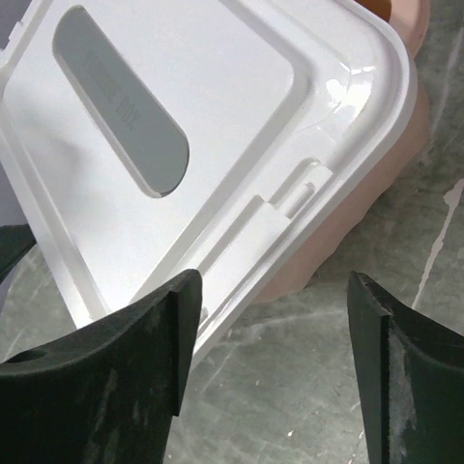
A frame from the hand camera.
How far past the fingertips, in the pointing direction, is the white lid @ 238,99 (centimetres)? 8.7 cm or so.
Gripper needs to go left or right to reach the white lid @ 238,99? For the white lid @ 238,99, it's left.
